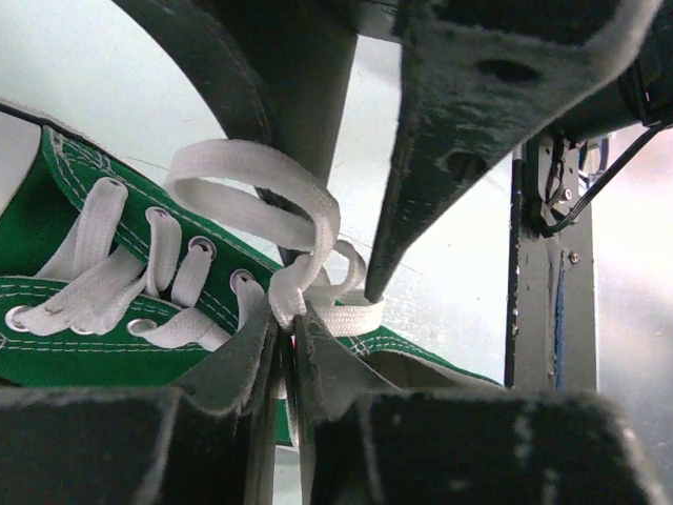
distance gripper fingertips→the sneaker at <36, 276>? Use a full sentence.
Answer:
The gap from the gripper tips to the sneaker at <36, 276> is around 3.0 in.
